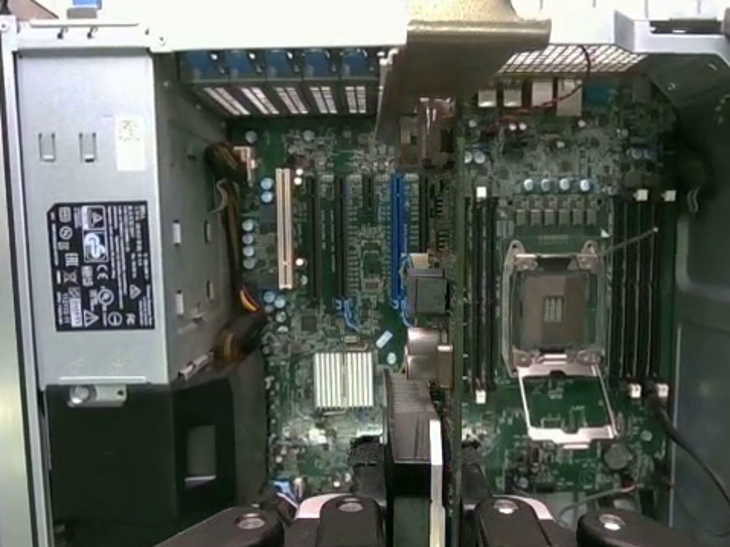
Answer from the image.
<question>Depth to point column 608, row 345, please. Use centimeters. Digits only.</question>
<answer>44.7</answer>
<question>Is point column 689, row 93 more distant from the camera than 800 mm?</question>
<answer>No.</answer>
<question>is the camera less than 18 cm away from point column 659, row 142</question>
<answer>No.</answer>
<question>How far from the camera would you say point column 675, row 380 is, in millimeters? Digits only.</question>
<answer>442</answer>
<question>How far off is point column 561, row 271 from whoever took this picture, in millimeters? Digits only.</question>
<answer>443</answer>
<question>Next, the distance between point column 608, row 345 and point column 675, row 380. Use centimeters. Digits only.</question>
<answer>5.7</answer>
